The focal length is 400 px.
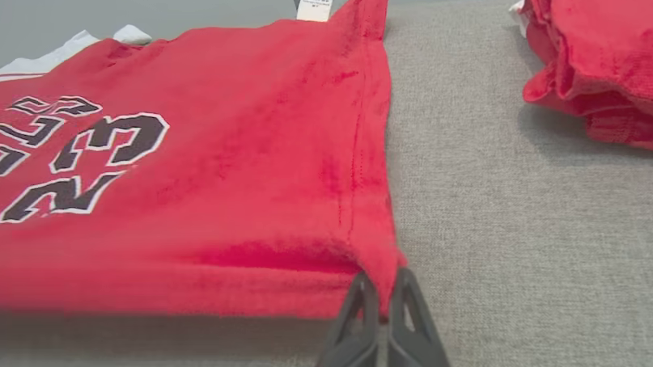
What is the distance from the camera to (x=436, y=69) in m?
0.260

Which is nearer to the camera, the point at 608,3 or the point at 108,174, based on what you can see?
the point at 608,3

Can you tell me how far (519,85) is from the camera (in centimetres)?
22.8

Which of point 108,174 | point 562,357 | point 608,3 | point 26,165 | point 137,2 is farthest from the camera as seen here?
point 137,2

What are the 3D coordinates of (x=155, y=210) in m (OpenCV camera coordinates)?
(-0.080, 0.014, 0.200)

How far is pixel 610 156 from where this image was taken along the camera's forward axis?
174 mm

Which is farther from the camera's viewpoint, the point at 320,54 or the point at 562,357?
the point at 320,54

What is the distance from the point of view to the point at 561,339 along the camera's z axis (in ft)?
0.408

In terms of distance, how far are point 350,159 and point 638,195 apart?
0.128m

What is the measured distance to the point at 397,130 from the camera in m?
0.220

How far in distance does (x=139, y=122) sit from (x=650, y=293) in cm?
28.4

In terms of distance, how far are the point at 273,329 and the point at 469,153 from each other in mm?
124

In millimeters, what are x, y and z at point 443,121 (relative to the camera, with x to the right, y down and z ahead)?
(64, -33, 217)

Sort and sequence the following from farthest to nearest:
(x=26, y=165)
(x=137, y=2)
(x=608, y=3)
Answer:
(x=137, y=2)
(x=26, y=165)
(x=608, y=3)

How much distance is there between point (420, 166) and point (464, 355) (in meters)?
0.096

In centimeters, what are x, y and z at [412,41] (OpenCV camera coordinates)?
(6.2, -10.0, 29.6)

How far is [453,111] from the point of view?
8.73 inches

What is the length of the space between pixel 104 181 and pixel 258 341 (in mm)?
134

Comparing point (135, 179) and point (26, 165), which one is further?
point (26, 165)

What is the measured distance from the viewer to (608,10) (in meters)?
0.173

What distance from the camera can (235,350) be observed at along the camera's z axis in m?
0.152

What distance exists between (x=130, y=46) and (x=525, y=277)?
365 mm

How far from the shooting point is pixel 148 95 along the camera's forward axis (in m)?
0.296
